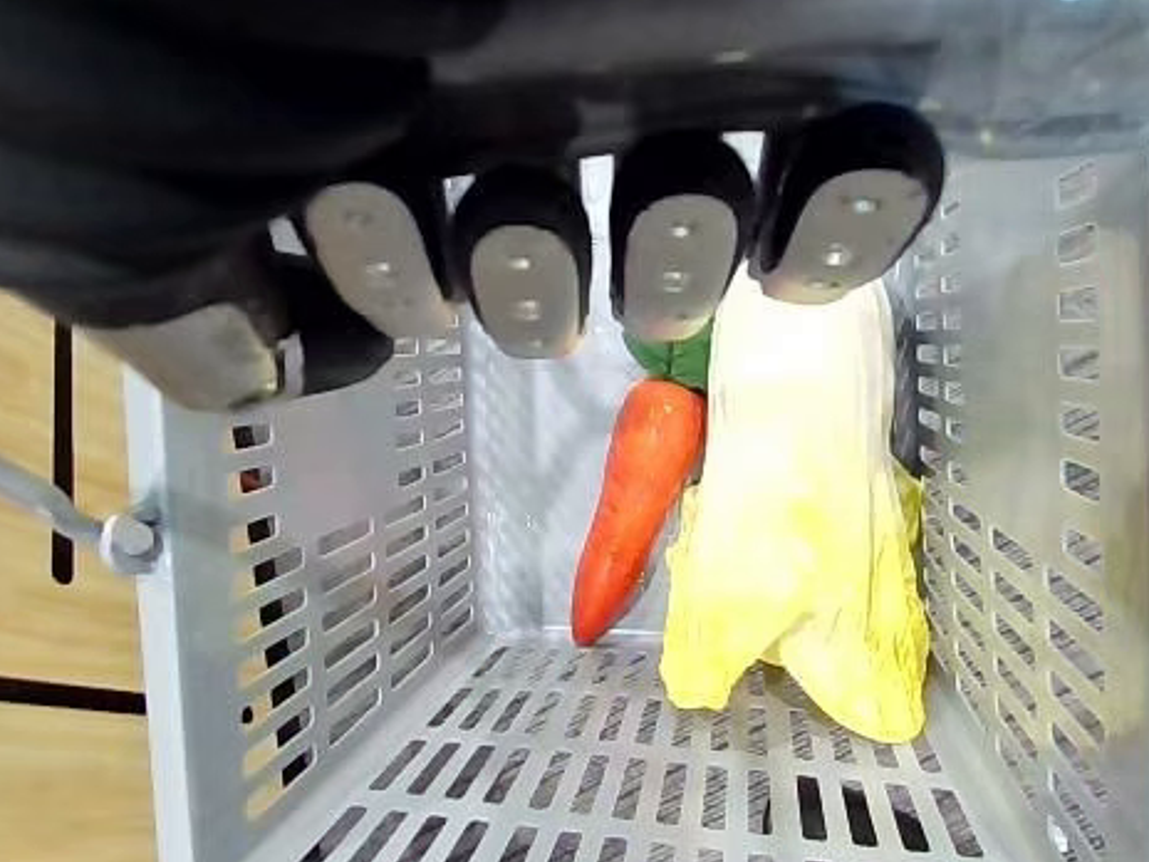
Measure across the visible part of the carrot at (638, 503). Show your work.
Physical size ~ 12.0 cm
Edges: (601, 635), (672, 385)
Apparent size = sqrt((672 - 601)**2 + (635 - 385)**2) = 260 px
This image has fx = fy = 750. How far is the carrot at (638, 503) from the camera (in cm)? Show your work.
Distance from the camera = focal length * physical size / apparent size = 750 * 12.0 / 260 = 34.6 cm
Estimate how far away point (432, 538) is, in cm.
34.2
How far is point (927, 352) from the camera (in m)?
0.28
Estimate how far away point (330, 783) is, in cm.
25.9
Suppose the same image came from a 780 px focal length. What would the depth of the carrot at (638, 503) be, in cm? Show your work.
Distance from the camera = focal length * physical size / apparent size = 780 * 12.0 / 260 = 36.0 cm
